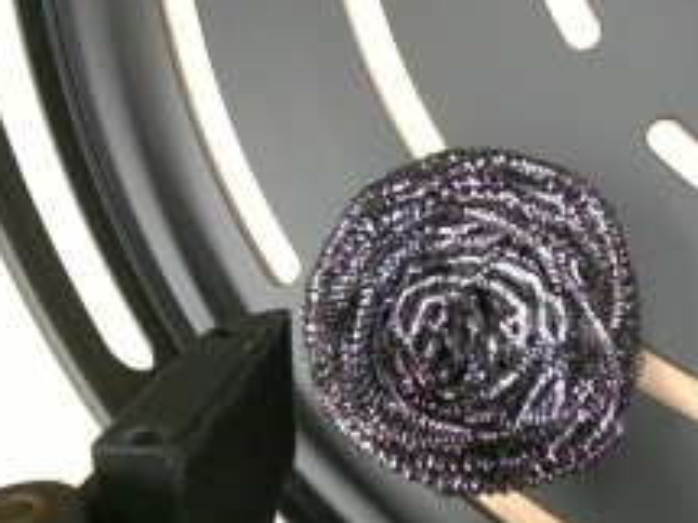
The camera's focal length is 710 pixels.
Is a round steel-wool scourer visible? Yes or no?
yes

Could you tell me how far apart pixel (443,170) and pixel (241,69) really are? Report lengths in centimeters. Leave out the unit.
6.8

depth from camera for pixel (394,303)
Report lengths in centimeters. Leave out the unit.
11.4

